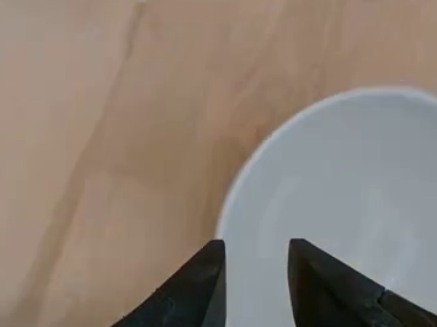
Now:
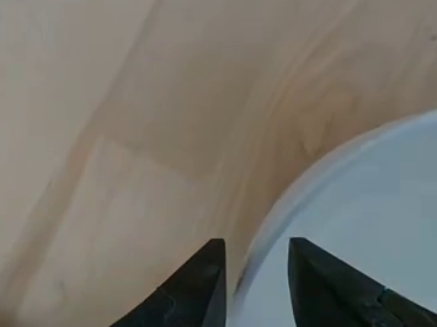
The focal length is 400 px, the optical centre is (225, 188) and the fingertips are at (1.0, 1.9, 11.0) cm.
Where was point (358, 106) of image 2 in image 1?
[274, 115]
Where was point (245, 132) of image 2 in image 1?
[198, 149]
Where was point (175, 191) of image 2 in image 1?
[151, 203]
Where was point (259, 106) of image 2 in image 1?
[205, 128]
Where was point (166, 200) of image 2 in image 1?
[146, 212]
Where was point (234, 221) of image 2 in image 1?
[199, 221]
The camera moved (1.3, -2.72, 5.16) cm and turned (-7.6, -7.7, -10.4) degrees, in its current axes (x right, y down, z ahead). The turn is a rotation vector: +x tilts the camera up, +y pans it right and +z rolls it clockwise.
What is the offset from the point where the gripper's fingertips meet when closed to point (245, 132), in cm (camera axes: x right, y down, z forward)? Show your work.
Same point in image 1: (198, 149)
Lens distortion: small
Without the rotation = (198, 149) rotated by (7.6, 7.7, 10.4) degrees = (264, 95)
Parallax in y = 95 - 132 = -37 px
Pixels from centre = 95 - 188 = -93 px
Depth = (focal length * move down - pixels from centre * move ahead) / parallax = (400 * (-2.72) - (-93) * 5.16) / (-37) = (-1088 - (-479.88)) / (-37) = -608.12 / (-37) = 16.4 cm
Right of the camera = (x - centre x) * depth / focal length = (245 - 225) * 16.4 / 400 = 0.8 cm
Down from the camera = (y - centre y) * depth / focal length = (132 - 188) * 16.4 / 400 = -2.3 cm
Offset = (right, down, depth) - fingertips = (0.8, -2.3, 16.4) - (1.0, 1.9, 11.0) = (-0.2, -4.2, 5.4) cm
Would closing now pinch that exact spot? no
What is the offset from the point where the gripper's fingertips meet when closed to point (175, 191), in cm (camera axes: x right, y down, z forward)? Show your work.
Same point in image 1: (151, 203)
Lens distortion: small
Without the rotation = (151, 203) rotated by (7.6, 7.7, 10.4) degrees = (208, 142)
Parallax in y = 142 - 191 = -49 px
Pixels from centre = 142 - 188 = -46 px
Depth = (focal length * move down - pixels from centre * move ahead) / parallax = (400 * (-2.72) - (-46) * 5.16) / (-49) = (-1088 - (-237.36)) / (-49) = -850.64 / (-49) = 17.4 cm
Right of the camera = (x - centre x) * depth / focal length = (175 - 225) * 17.4 / 400 = -2.2 cm
Down from the camera = (y - centre y) * depth / focal length = (191 - 188) * 17.4 / 400 = 0.1 cm
Offset = (right, down, depth) - fingertips = (-2.2, 0.1, 17.4) - (1.0, 1.9, 11.0) = (-3.2, -1.8, 6.4) cm
Would closing now pinch that exact spot? no
